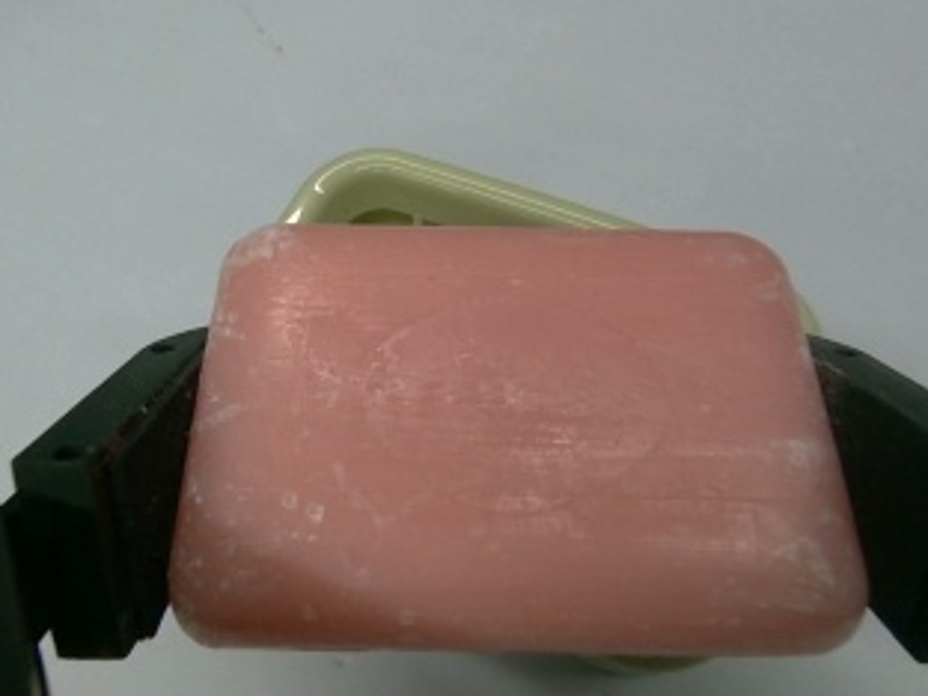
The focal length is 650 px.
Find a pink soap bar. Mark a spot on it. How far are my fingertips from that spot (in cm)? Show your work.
Where the fingertips would meet: at (490, 376), depth ≈ 11.2 cm
Pink soap bar: at (513, 465), depth ≈ 6.8 cm
Forward = object depth − fingertip depth = 6.8 − 11.2 = -4.4 cm
Right of the fingertips ≈ -0.1 cm
Down from the fingertips ≈ 0.7 cm
Total distance = √(forward² + right² + down²) = √((-4.4)² + (-0.1)² + 0.7²) = 4.5 cm
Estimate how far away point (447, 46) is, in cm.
22.0
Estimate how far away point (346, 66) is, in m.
0.222
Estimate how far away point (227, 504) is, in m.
0.067
